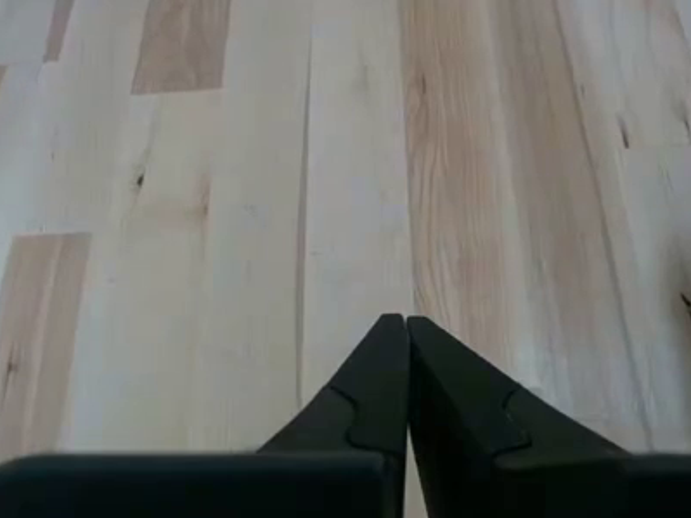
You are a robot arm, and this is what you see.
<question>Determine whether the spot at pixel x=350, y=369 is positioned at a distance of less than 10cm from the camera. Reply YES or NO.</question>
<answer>YES.</answer>
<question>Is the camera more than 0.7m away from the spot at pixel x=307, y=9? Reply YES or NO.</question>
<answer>NO.</answer>
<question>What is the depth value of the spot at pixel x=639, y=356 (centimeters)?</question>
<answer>Roughly 20.6cm.</answer>
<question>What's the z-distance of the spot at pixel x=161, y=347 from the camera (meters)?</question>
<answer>Roughly 0.227m.</answer>
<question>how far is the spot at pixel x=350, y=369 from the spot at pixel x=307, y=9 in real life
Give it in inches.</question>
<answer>Roughly 9.9in.</answer>
